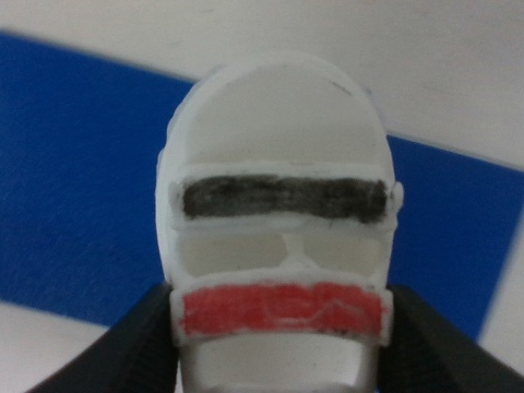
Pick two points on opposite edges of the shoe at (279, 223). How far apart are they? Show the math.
Actual size ≈ 8.5 cm
Edge pixels: (156, 223), (396, 223)
Size in the image = 396 − 156 = 240 px
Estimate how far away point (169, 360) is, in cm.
10.9
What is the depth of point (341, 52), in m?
0.17
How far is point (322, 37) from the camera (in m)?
0.17
